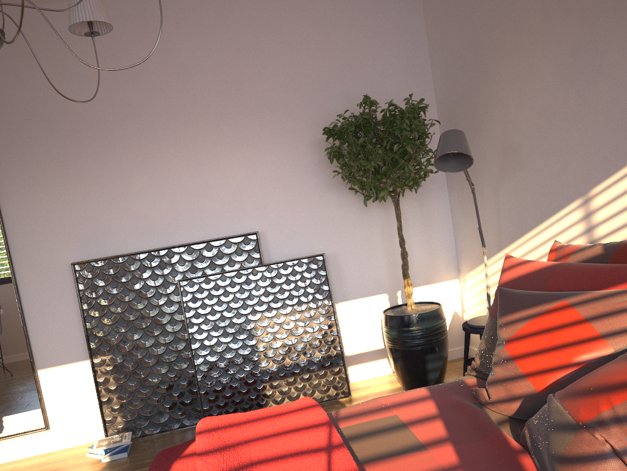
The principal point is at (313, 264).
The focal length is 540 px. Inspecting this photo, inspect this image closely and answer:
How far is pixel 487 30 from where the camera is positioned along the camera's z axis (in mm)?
3262

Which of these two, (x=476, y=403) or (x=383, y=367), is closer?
(x=476, y=403)

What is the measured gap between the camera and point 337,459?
152 cm

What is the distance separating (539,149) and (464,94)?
88cm

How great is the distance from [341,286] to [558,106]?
6.24 feet

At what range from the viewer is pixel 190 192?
3.77 meters

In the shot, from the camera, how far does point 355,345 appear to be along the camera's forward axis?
409 cm

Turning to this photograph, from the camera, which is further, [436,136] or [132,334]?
[436,136]

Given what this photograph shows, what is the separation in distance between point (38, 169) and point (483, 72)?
2.93 meters

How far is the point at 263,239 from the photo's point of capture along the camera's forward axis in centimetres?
389

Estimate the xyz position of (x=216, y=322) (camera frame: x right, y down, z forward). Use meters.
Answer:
(-0.66, 0.38, 3.66)

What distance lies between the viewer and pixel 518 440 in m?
1.76

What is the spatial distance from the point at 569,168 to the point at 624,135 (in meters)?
0.40

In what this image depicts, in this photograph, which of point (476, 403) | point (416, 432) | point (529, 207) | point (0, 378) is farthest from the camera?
point (0, 378)

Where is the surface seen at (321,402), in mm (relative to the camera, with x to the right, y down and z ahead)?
(57, 948, 3753)

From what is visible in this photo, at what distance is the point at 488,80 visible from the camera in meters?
3.34

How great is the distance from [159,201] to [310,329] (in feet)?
4.47

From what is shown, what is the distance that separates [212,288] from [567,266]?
7.44 feet

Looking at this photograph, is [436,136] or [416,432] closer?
[416,432]

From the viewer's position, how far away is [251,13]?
148 inches

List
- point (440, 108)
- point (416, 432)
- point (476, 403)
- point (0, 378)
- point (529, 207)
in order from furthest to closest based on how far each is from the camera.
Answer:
point (440, 108) > point (0, 378) > point (529, 207) > point (476, 403) > point (416, 432)

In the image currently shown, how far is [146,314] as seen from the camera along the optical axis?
366cm

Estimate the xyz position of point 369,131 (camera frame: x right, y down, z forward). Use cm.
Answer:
(36, -86, 351)
